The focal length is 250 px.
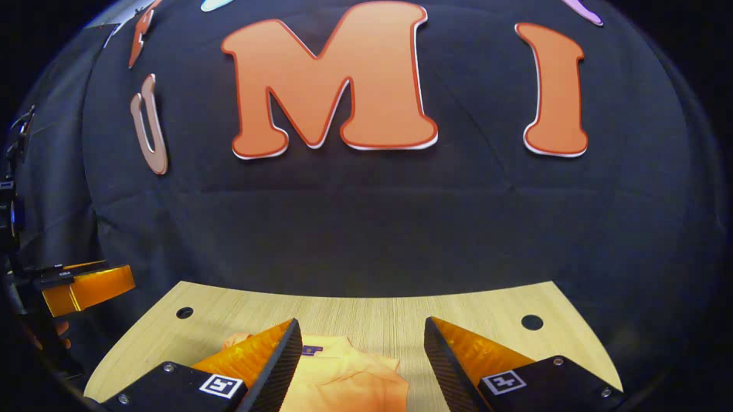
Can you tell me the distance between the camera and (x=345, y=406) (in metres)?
0.239

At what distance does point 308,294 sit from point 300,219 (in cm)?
22.5

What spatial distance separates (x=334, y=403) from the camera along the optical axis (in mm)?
245

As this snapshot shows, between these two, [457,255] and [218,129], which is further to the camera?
[457,255]

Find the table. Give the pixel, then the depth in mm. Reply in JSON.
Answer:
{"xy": [385, 308], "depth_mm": 487}

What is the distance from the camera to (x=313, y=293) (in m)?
0.536

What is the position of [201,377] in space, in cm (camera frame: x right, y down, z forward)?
(-6.2, 7.3, 5.5)

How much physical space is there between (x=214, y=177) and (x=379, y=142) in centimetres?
33.4

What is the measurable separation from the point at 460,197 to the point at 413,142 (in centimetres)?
13.4

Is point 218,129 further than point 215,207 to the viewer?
No

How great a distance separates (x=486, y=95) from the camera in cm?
32.4

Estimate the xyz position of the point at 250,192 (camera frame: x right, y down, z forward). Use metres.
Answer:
(-0.220, -0.032, 0.438)

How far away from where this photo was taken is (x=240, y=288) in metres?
0.565

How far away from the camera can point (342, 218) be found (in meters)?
0.443

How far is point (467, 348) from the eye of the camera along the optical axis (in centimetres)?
9.6

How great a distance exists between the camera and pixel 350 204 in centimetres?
42.9

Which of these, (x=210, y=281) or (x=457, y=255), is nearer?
(x=457, y=255)

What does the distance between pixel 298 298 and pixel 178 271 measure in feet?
1.412
